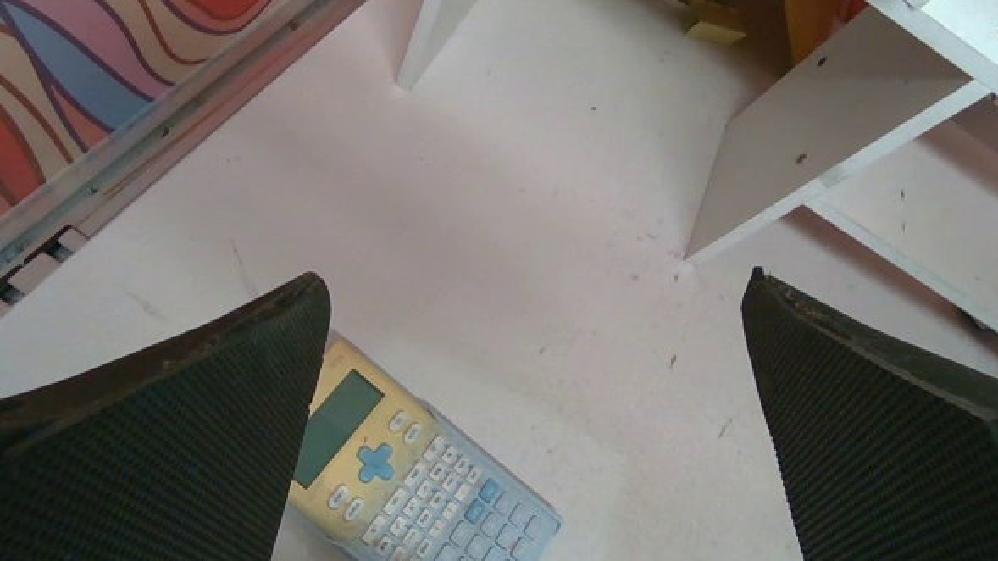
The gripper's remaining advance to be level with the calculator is 2.6 cm.
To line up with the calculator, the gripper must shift left.
